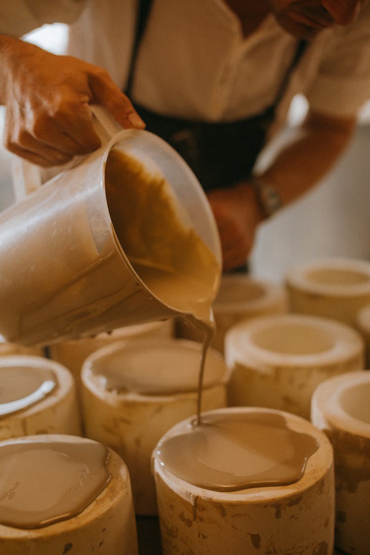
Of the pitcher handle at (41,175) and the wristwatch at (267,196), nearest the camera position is the pitcher handle.
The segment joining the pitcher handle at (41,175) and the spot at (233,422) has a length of 282 mm.
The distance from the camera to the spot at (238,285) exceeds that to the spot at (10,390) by 304 mm.
